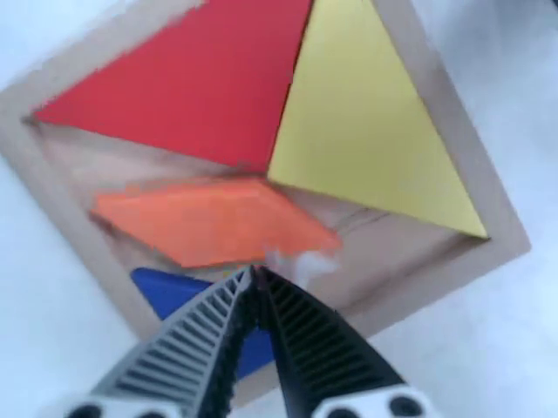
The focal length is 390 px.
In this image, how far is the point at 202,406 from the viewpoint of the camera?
7.8cm

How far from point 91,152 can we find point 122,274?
0.040 meters

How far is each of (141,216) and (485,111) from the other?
112 millimetres

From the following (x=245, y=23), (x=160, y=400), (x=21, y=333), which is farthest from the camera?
(x=21, y=333)

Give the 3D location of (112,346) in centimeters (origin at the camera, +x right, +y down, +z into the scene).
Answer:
(-5.8, 4.7, 13.7)

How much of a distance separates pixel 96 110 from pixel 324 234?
79mm

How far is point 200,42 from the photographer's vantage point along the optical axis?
113mm

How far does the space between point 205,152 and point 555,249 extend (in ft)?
0.392

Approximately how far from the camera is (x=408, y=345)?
13.7 centimetres

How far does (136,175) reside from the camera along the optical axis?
4.94 inches

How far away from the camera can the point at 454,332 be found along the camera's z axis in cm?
13.6

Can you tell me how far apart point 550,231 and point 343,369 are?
93 millimetres

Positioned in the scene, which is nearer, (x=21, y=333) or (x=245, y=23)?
(x=245, y=23)

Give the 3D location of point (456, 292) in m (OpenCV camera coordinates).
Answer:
(0.060, 0.028, 0.134)

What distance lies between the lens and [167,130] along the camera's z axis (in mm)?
118

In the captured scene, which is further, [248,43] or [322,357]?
[248,43]

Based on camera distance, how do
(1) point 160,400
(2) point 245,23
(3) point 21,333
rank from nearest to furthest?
(1) point 160,400 < (2) point 245,23 < (3) point 21,333

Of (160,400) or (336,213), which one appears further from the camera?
(336,213)

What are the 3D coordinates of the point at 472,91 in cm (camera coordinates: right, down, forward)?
(6.0, -3.7, 12.3)

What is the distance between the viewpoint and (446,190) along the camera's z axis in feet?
0.402

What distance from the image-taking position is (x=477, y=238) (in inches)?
5.03

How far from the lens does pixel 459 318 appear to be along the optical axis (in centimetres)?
13.5

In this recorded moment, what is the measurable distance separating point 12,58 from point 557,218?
180 millimetres
